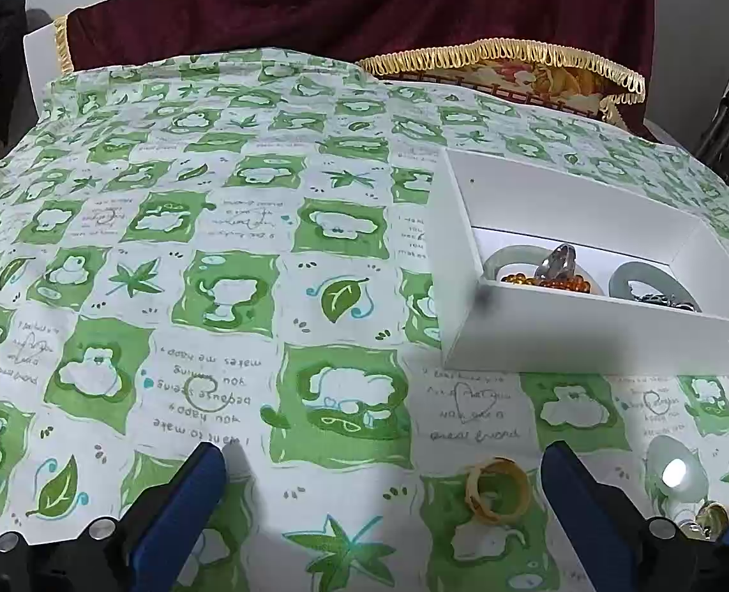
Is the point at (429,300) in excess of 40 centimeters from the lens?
No.
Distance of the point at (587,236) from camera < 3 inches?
No.
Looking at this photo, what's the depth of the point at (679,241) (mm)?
~198 millimeters.
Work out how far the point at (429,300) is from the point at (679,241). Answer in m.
~0.188 meters.
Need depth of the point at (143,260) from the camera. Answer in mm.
~165 millimeters.
